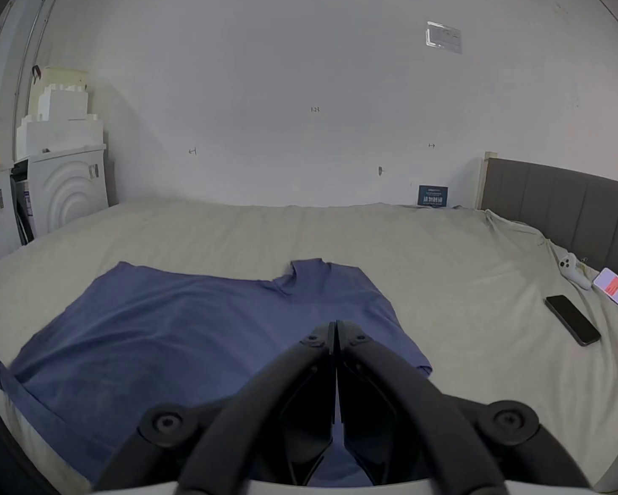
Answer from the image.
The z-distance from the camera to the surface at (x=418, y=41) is 32 inches.
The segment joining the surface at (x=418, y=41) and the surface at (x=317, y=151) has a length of 32 inches.
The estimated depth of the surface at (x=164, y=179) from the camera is 46 inches.
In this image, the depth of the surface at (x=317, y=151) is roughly 43 inches.
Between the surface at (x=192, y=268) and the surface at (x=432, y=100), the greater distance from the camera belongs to the surface at (x=432, y=100).
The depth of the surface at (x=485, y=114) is 37 inches.
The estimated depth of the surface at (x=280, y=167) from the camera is 44 inches.
